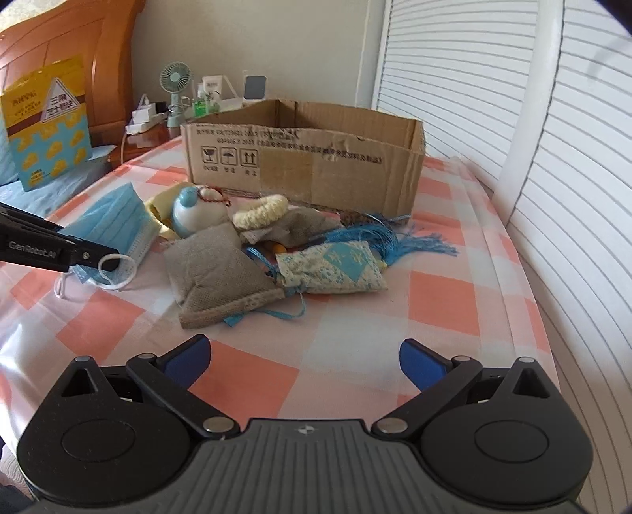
<question>I'd like the distance from the camera to the surface at x=223, y=91.</question>
<answer>About 88.3 cm.</answer>
<question>Work out how far the surface at x=231, y=189 is from the camera's viewpoint.</question>
<answer>About 31.2 cm.</answer>
<question>How far does the surface at x=82, y=387 lie from the point of view of this shot?</question>
<answer>About 6.5 cm.</answer>
<question>How much farther away does the surface at x=233, y=147 sit than the surface at x=220, y=444?</question>
<answer>About 22.7 cm.</answer>
<question>What's the camera's distance to the surface at x=460, y=240?</question>
<answer>About 27.0 cm.</answer>
<question>Guess how far the surface at x=316, y=38 is from the lens.</question>
<answer>About 80.5 cm.</answer>
<question>What distance separates the surface at x=82, y=387 from the surface at x=223, y=91?</question>
<answer>About 108.5 cm.</answer>
